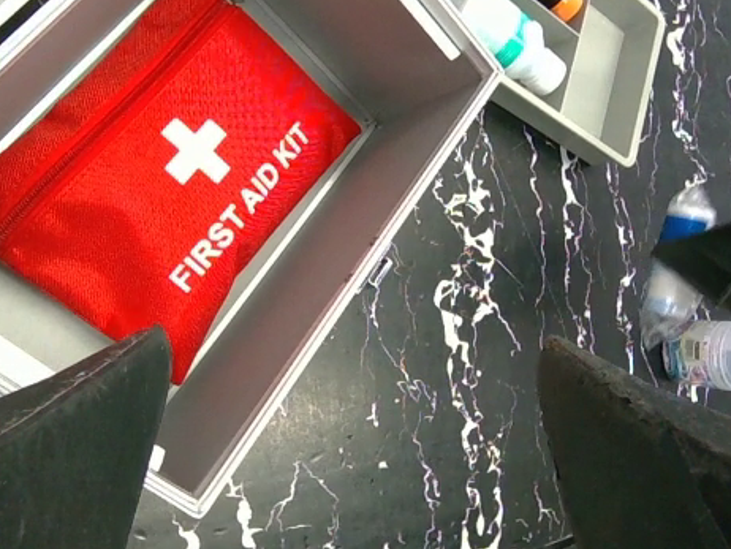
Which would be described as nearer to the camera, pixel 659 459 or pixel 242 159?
pixel 659 459

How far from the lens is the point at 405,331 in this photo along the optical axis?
42.2 cm

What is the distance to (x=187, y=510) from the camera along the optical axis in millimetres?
230

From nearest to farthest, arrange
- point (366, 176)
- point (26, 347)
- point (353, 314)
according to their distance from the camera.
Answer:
1. point (26, 347)
2. point (366, 176)
3. point (353, 314)

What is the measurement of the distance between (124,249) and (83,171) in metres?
0.040

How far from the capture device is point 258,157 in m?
0.326

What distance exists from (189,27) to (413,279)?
211mm

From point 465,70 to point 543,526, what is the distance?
1.162ft

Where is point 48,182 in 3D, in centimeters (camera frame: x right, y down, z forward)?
(-14.4, -4.2, 27.8)

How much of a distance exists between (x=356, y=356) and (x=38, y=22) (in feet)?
0.861

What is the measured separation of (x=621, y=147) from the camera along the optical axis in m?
0.501

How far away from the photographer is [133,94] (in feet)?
0.977

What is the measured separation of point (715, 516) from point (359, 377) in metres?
0.334

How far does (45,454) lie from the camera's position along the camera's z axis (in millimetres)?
91

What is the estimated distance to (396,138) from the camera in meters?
0.356

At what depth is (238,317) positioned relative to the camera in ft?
1.151

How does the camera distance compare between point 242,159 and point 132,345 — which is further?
point 242,159

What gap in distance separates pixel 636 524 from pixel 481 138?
0.390 m

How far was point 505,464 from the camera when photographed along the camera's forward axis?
465 mm

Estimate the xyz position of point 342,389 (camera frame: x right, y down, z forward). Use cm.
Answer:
(-1.5, 7.4, 39.7)

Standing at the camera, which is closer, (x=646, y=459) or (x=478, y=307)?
(x=646, y=459)

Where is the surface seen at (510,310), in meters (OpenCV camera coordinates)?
(0.109, 0.027, 0.469)

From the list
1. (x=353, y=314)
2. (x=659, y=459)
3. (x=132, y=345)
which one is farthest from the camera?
(x=353, y=314)
